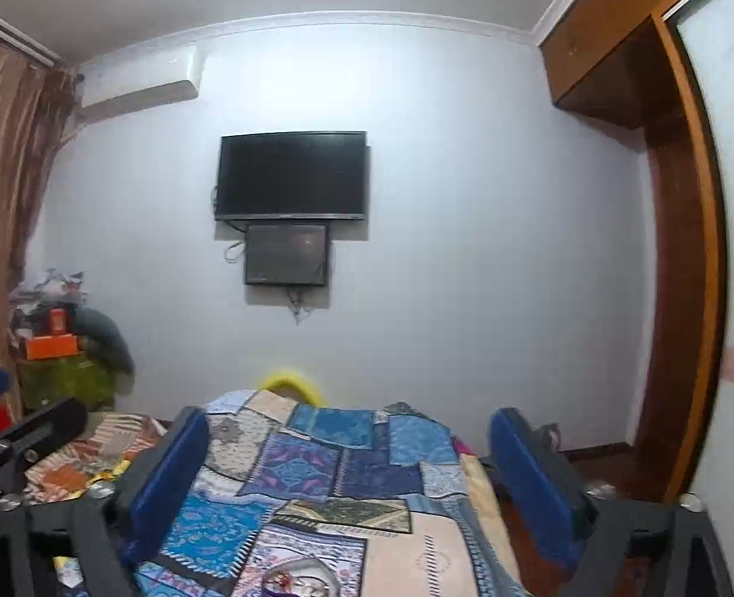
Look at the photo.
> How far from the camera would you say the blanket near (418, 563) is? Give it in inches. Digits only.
17.7
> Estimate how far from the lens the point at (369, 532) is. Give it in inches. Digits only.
20.7
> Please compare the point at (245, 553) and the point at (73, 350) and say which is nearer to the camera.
point at (245, 553)
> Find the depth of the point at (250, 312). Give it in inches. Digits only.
68.7
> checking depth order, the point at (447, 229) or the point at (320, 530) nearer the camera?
point at (320, 530)
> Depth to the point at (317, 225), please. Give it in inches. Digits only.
65.3
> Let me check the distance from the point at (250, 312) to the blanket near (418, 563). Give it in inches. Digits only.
58.6
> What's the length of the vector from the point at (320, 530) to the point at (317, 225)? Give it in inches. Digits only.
53.3
